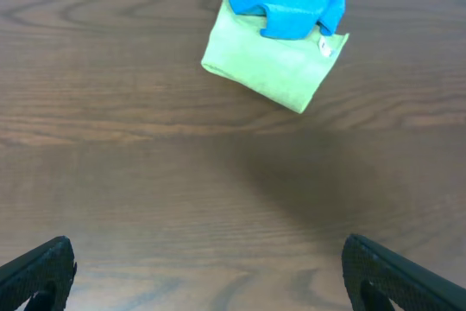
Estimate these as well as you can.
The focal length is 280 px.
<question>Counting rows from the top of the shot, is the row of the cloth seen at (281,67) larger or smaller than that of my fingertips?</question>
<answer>Smaller</answer>
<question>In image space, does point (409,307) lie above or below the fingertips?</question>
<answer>Below</answer>
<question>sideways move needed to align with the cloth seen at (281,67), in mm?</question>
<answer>Right 114 mm</answer>
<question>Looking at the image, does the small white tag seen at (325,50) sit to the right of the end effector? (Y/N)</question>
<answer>Y</answer>
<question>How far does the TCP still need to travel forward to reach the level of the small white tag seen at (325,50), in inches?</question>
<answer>About 15.9 in</answer>
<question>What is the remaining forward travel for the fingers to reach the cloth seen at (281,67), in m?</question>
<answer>About 0.363 m</answer>
